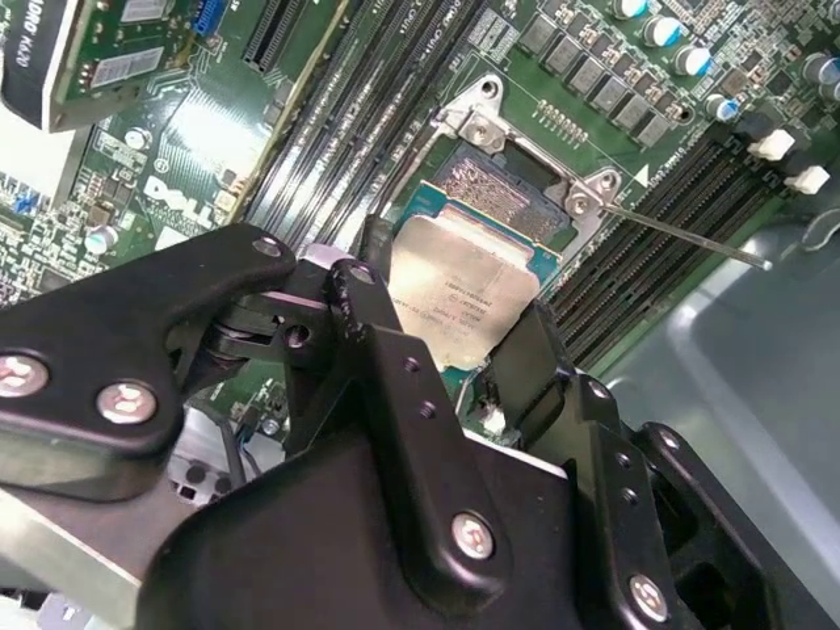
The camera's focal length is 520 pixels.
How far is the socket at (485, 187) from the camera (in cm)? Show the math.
Actual size ≈ 5.1 cm
Endpoints: (446, 161), (555, 234)
Size in pixels = sqrt((555 - 446)^2 + (234 - 161)^2) = 131 px
Distance from the camera = focal length * actual size / size in pixels = 520 * 5.1 / 131 = 20.2 cm
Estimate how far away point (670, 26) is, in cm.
16.1
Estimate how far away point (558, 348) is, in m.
0.13
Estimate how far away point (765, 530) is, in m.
0.15
